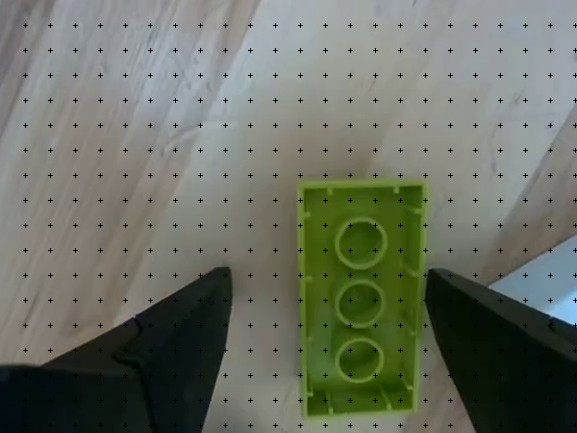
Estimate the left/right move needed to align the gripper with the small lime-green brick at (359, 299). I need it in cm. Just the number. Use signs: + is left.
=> -0.5
